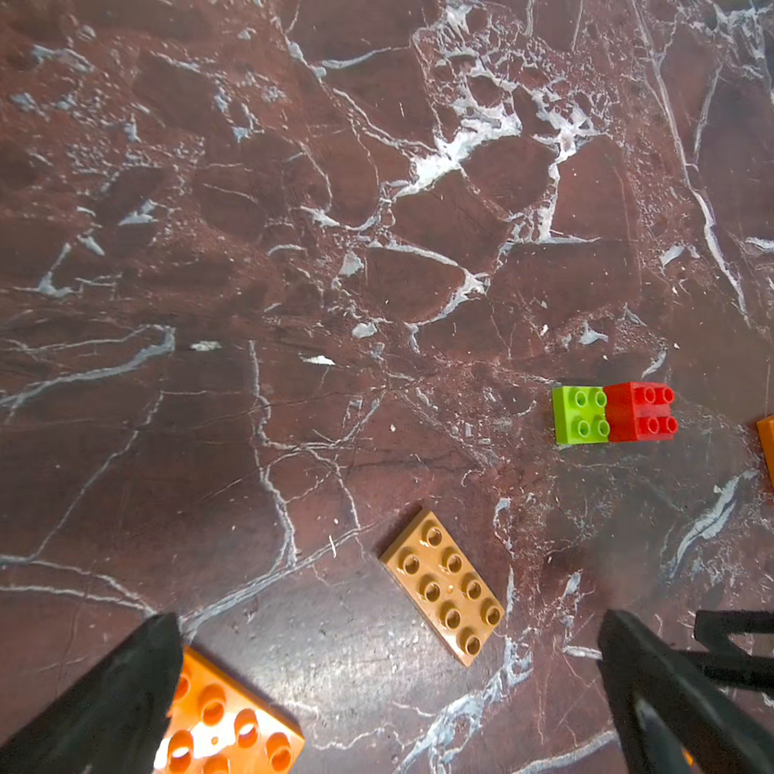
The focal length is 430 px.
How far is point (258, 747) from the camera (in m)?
0.16
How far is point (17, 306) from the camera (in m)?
0.16
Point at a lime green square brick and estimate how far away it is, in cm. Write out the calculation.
Pixel: (580, 423)
Edge pixels: (579, 386), (582, 443)
Span in the image = √((582 - 579)² + (443 - 386)²) = 57 px
True span ≈ 3.1 cm
Distance from the camera = focal length · true span / span in the image = 430 · 3.1 / 57 = 23.4 cm
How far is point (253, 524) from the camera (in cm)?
18.3
